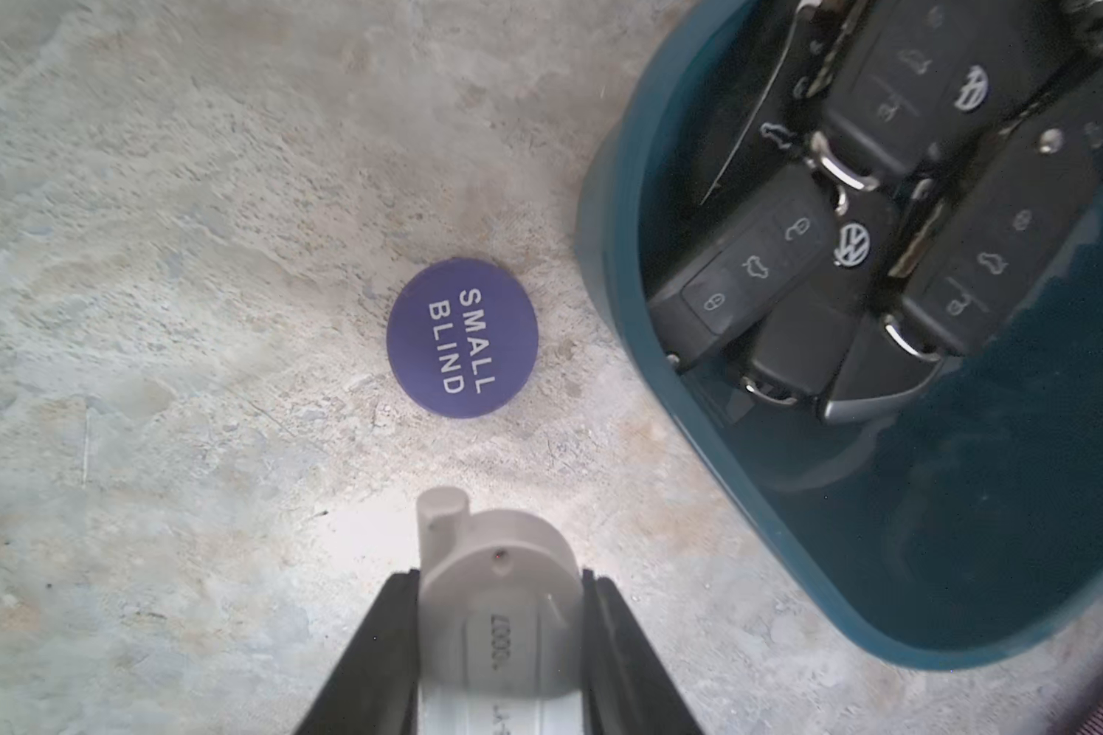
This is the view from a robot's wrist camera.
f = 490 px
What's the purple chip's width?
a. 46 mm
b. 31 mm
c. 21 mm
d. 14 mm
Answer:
a
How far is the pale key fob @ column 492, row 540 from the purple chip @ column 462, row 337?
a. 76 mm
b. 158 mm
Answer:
a
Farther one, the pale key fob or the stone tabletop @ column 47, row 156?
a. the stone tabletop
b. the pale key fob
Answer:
a
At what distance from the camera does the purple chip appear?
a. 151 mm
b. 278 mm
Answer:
a
